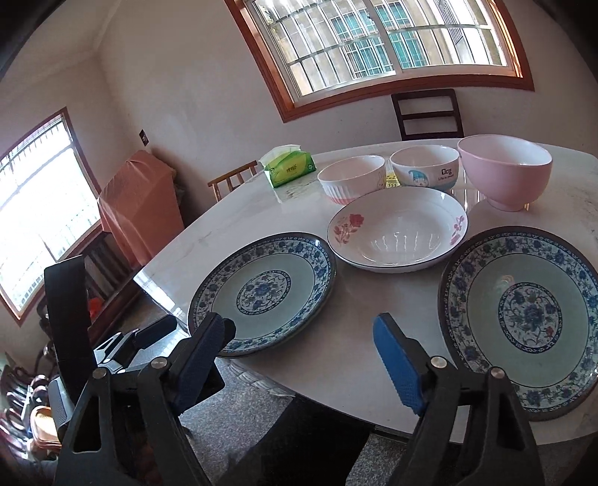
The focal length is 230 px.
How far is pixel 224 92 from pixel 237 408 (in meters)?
1.931

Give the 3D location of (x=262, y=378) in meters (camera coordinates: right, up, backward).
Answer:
(-0.033, -0.116, -0.190)

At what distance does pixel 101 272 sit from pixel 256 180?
2.545 metres

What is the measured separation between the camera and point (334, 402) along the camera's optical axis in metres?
0.146

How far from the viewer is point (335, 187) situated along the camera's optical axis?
0.317m

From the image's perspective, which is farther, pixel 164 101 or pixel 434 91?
pixel 164 101

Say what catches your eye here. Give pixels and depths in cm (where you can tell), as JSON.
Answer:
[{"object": "cartoon bowl", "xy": [426, 168], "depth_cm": 24.9}, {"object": "ribbed white-and-pink bowl", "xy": [351, 178]}, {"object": "pink bowl", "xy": [505, 170]}, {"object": "white floral dish", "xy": [398, 228], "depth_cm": 27.7}]

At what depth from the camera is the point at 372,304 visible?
0.206 meters

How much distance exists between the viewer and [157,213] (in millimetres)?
1928

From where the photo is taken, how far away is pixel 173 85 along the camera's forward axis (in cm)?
138.8

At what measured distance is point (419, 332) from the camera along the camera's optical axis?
0.163 m

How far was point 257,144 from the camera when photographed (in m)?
1.501

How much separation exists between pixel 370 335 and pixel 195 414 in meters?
1.145

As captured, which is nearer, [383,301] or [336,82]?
[383,301]

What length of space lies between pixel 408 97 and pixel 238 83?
1089mm

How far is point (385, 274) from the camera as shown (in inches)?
8.95

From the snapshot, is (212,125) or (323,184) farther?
(212,125)

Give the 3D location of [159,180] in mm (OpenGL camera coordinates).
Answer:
(-1375, 729, -1905)
